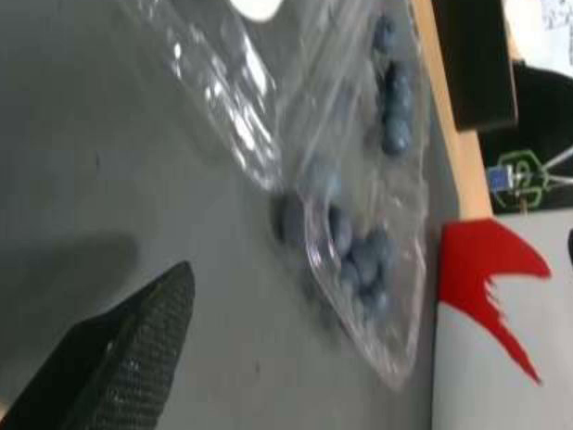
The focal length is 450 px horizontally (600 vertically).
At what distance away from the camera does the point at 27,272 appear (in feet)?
0.342

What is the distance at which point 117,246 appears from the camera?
4.87 inches

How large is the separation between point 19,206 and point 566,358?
33.8 centimetres

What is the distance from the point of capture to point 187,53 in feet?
0.502

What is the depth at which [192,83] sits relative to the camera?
15.4 centimetres

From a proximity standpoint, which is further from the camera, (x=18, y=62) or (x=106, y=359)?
(x=18, y=62)

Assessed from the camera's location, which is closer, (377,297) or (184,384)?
(184,384)

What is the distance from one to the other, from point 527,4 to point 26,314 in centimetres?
58.8

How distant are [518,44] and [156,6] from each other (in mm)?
517

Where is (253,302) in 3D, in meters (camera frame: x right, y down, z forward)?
(-0.011, 0.024, 0.170)

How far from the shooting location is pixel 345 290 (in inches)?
7.77

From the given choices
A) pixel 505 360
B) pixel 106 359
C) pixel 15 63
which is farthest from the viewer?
pixel 505 360

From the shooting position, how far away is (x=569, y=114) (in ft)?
5.569

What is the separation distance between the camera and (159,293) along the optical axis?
0.336ft

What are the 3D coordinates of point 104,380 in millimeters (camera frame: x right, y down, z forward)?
(-31, 21, 81)

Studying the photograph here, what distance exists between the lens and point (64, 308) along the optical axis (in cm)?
11.1

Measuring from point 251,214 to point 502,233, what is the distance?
30.0 cm

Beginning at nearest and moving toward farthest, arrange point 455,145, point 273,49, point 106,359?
1. point 106,359
2. point 273,49
3. point 455,145

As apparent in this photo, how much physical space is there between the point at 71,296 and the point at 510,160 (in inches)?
77.21

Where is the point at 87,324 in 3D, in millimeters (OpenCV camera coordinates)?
(-38, 16, 93)

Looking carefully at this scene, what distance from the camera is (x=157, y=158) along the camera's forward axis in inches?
5.44

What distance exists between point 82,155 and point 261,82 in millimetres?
83

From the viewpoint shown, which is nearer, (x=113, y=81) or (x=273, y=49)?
(x=113, y=81)
